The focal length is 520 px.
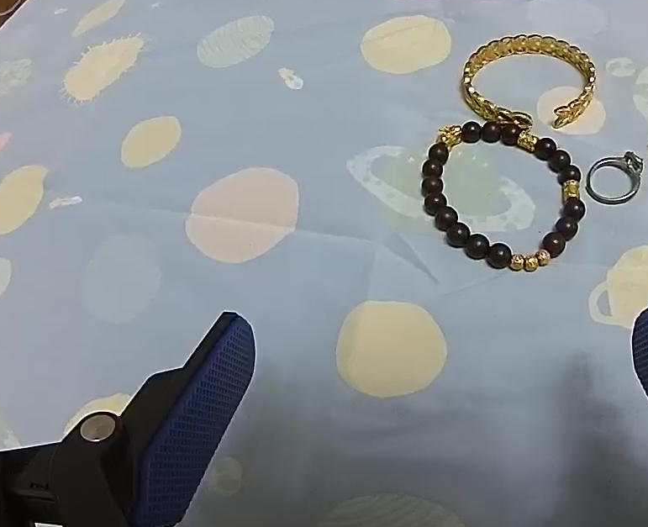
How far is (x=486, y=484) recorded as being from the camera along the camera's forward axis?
13.3 centimetres

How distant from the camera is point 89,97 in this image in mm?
285

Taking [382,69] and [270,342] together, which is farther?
[382,69]

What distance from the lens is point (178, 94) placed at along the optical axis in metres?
0.261

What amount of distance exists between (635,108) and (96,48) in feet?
1.101

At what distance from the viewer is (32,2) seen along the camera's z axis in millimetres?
426

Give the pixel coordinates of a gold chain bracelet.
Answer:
(526,85)

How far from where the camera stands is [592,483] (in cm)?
12.3

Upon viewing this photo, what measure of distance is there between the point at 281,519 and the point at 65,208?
0.584 feet

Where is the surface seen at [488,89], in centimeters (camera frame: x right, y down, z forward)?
(7.0, -7.5, 20.9)

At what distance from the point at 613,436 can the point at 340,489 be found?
8.0 centimetres

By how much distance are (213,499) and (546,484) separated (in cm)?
9.9

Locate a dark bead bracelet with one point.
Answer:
(501, 196)

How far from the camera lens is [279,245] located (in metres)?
0.193

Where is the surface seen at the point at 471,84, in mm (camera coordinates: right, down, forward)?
(61, -75, 202)

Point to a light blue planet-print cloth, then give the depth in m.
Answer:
(243, 135), 0.230 m

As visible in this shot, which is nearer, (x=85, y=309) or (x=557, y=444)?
(x=557, y=444)

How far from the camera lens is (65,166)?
0.838 ft

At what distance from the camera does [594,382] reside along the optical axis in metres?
0.137

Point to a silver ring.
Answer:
(614,177)

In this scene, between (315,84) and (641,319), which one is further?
(315,84)
